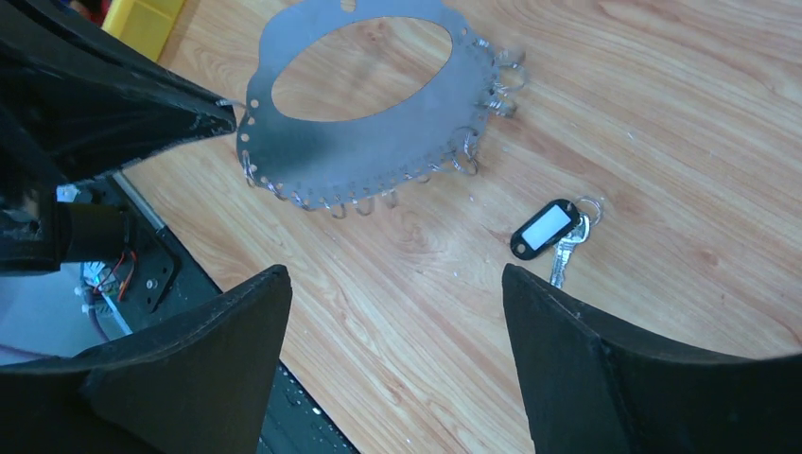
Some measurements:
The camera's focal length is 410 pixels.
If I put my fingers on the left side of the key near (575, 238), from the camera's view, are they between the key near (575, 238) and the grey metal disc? yes
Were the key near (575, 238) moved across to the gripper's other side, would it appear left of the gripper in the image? yes
